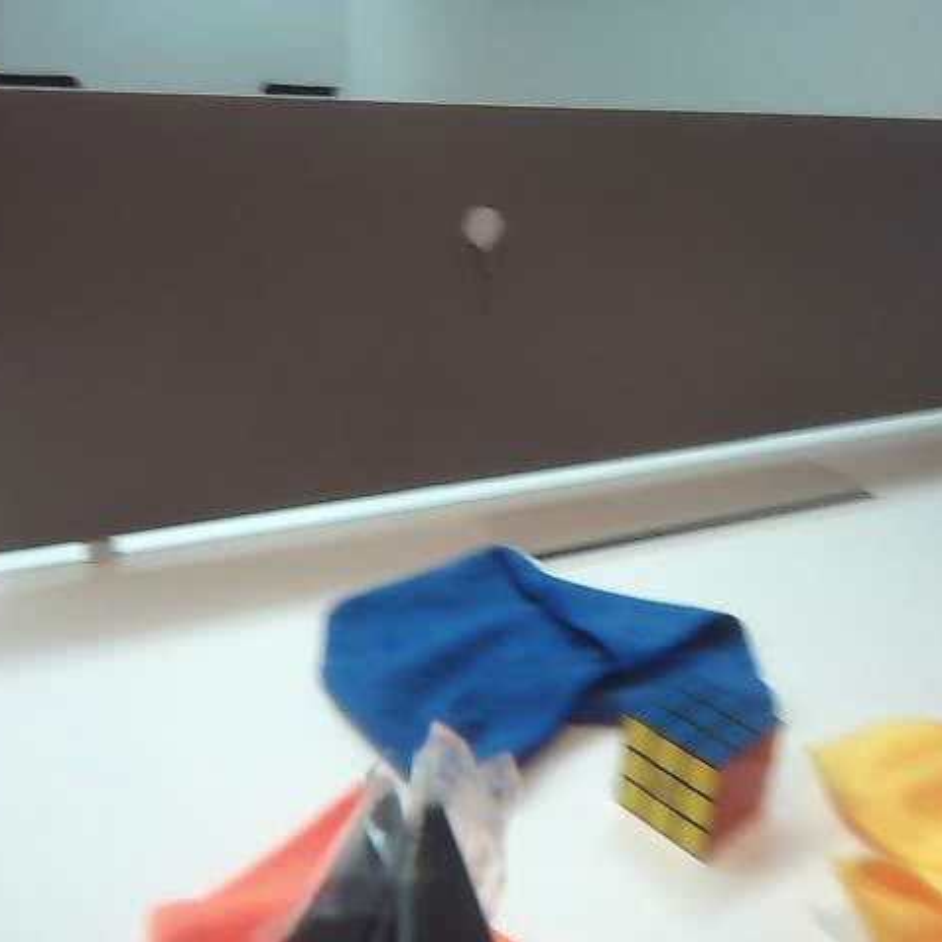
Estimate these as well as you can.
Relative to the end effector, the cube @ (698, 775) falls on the right.
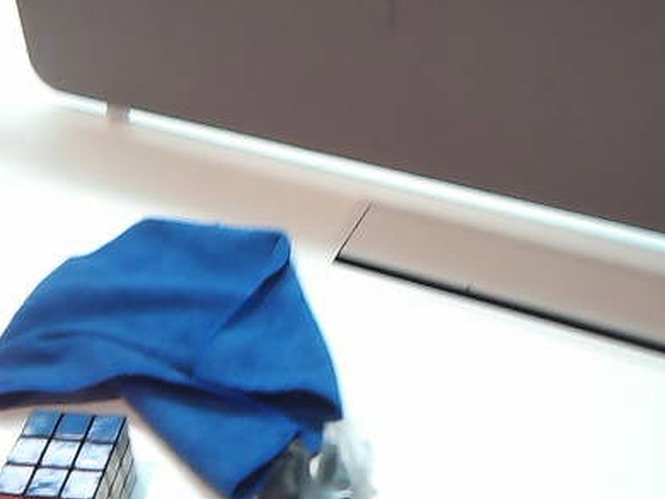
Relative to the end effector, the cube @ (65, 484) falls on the left.
